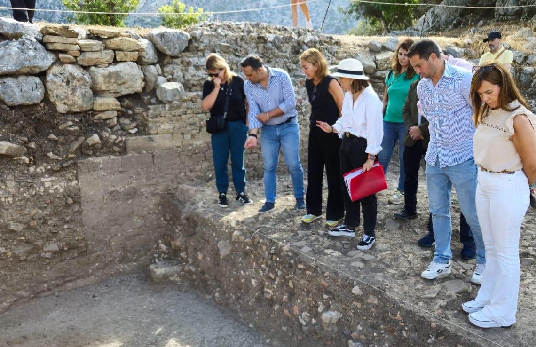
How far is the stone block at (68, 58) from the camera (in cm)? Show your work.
Endpoints: (58, 58), (76, 59)
Actual span ≈ 20.2 cm
Span in pixels = √((76 - 58)² + (59 - 58)²) = 18 px
Focal length ≈ 460 px
Distance = focal length × actual span / span in pixels = 460 × 20.2 / 18 = 516.2 cm
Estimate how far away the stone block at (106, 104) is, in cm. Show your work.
Endpoints: (92, 104), (120, 105)
Actual span ≈ 33.9 cm
Span in pixels = √((120 - 92)² + (105 - 104)²) = 28 px
Distance = focal length × actual span / span in pixels = 460 × 33.9 / 28 = 556.9 cm
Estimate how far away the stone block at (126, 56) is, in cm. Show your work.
Endpoints: (115, 56), (138, 56)
Actual span ≈ 29.0 cm
Span in pixels = 138 - 115 = 23 px
Distance = focal length × actual span / span in pixels = 460 × 29.0 / 23 = 580.0 cm
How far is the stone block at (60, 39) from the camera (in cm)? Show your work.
Endpoints: (42, 39), (77, 40)
Actual span ≈ 39.8 cm
Span in pixels = √((77 - 42)² + (40 - 39)²) = 35 px
Distance = focal length × actual span / span in pixels = 460 × 39.8 / 35 = 523.1 cm
